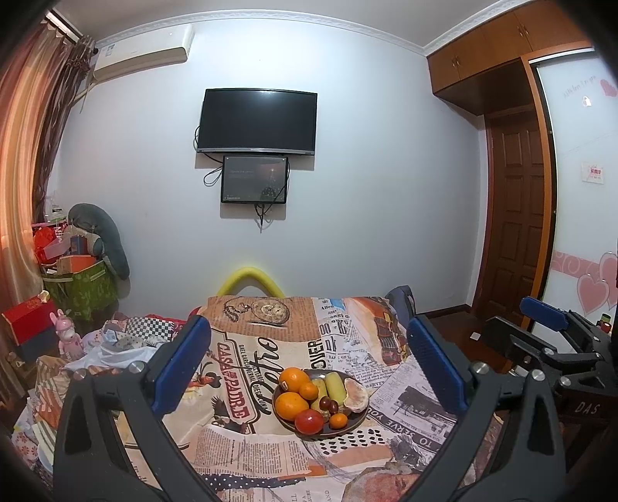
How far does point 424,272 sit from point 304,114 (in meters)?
1.526

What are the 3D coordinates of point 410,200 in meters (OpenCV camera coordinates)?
(0.769, -0.373, 1.667)

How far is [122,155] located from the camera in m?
1.144

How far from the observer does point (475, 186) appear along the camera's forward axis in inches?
71.49

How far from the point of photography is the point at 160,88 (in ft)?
3.658

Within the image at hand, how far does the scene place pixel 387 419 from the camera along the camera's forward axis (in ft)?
1.203

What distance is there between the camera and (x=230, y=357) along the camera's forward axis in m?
0.537

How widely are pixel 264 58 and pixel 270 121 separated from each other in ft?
1.848

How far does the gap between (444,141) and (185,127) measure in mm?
2002

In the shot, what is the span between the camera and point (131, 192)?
47.86 inches

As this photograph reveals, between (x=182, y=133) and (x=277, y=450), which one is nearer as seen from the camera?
(x=277, y=450)

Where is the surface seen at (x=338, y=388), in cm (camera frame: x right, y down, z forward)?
(5.9, 28.5, 42.3)

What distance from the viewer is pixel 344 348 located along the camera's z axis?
2.043 ft

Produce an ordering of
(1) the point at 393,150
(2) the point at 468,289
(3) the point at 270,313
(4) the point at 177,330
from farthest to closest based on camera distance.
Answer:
(2) the point at 468,289 → (1) the point at 393,150 → (4) the point at 177,330 → (3) the point at 270,313

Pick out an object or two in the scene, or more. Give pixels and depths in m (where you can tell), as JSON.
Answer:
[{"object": "pink toy", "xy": [68, 338]}, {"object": "wooden door", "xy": [516, 216]}, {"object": "TV", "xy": [256, 121], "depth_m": 1.265}, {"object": "yellow foam bar", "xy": [251, 279], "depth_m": 1.491}, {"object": "green bin", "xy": [83, 288]}, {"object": "red tomato", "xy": [309, 421], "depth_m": 0.316}]

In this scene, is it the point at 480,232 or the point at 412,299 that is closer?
the point at 412,299

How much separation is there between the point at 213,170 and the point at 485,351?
2.342 meters

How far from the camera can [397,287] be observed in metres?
1.633
